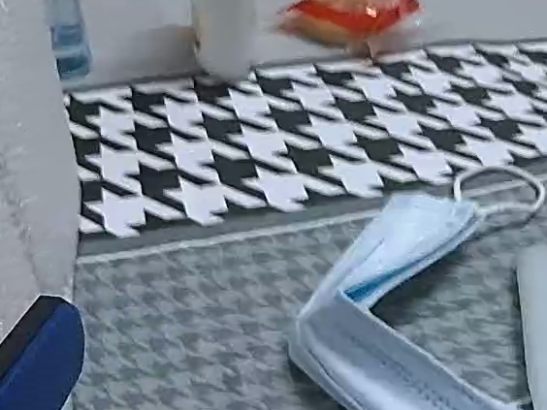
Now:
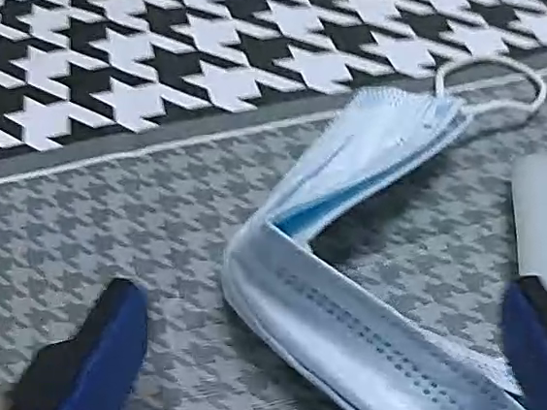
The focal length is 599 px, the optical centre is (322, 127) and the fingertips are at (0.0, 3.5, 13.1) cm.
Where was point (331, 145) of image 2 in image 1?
[372, 239]
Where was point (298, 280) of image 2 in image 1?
[359, 339]
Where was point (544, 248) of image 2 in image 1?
[541, 321]
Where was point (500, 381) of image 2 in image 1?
out of view
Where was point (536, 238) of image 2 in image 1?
[535, 313]
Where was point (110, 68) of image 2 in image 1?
[176, 169]
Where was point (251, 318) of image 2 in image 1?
[318, 371]
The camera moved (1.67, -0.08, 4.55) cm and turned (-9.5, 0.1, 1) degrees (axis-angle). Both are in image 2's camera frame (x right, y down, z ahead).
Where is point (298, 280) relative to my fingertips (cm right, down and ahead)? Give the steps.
Match in image 1: (359, 339)
Lens distortion: small
Corrected for the turn = (359, 339) rotated by (9.5, -0.1, -1) degrees = (359, 232)
Shift in x = 359 − 298 = 61 px
Pixels from centre = 359 − 322 = 37 px
Depth = (focal length × move right − pixels from centre × move ahead) ÷ shift = (599 × 1.67 − 37 × 4.55) ÷ 61 = (1000.33 − 168.35) ÷ 61 = 831.98 ÷ 61 = 13.6 cm
Right of the camera = (x − centre x) × depth ÷ focal length = (298 − 322) × 13.6 ÷ 599 = -0.5 cm
Down from the camera = (y − centre y) × depth ÷ focal length = (280 − 127) × 13.6 ÷ 599 = 3.5 cm
From the fingertips = (right, down, depth) − fingertips = (-0.5, 3.5, 13.6) − (0.0, 3.5, 13.1) = (-0.5, 0.0, 0.5) cm
Between the fingers? maybe
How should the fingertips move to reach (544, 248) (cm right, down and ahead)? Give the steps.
Match in image 1: (541, 321)
Lens distortion: too large to triangulate
Depth ≈ 16.3 cm
Right of the camera ≈ 6.4 cm
Down from the camera ≈ 3.5 cm
From the fingertips = (right, down, depth) − fingertips = (6.4, 3.5, 16.3) − (0.0, 3.5, 13.1) = (6.4, 0.0, 3.2) cm
Between the fingers? no
